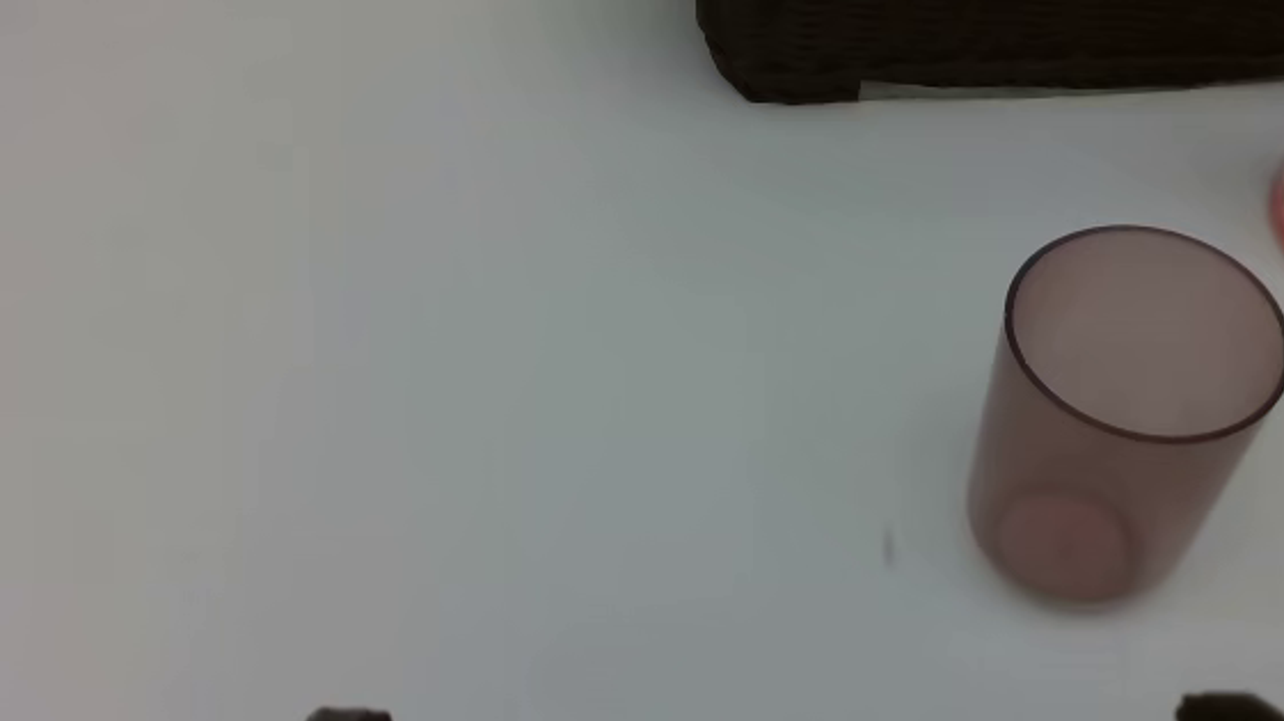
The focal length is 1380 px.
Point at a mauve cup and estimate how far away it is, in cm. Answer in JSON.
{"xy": [1140, 367], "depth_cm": 37.6}
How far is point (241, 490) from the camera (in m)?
0.42
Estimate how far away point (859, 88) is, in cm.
52.6
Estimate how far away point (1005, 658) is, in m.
0.40
